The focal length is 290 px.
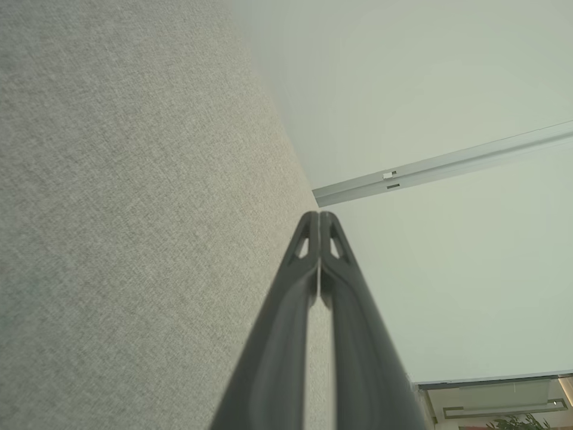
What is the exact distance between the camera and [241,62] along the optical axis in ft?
1.10

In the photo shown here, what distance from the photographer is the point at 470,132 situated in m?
0.65

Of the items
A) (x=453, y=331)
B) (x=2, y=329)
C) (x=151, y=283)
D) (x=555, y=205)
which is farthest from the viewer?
(x=453, y=331)

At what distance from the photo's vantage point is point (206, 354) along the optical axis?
204 mm

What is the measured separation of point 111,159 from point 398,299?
102.3 centimetres

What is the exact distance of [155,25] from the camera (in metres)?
0.22

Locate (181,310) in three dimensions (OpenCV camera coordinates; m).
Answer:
(-0.067, 0.061, 0.193)

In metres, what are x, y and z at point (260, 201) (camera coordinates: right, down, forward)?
(-0.026, -0.014, 0.301)

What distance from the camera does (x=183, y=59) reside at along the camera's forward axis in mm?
242

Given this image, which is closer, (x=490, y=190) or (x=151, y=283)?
(x=151, y=283)

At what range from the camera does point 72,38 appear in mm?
162

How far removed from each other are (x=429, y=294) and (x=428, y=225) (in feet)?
0.92

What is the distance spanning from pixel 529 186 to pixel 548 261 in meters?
0.24

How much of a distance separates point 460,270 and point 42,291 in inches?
39.49

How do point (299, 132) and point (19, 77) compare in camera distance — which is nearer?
point (19, 77)

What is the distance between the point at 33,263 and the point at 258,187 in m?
0.20

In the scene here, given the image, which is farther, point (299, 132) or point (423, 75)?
point (299, 132)

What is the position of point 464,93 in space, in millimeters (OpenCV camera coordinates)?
(406, -277, 612)

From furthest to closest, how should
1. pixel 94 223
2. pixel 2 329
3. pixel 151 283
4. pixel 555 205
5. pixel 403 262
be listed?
1. pixel 403 262
2. pixel 555 205
3. pixel 151 283
4. pixel 94 223
5. pixel 2 329

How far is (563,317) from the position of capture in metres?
0.81

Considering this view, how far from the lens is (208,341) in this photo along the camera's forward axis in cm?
20.8

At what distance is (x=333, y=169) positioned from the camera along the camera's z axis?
79.6 centimetres

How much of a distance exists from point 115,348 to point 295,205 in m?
0.26
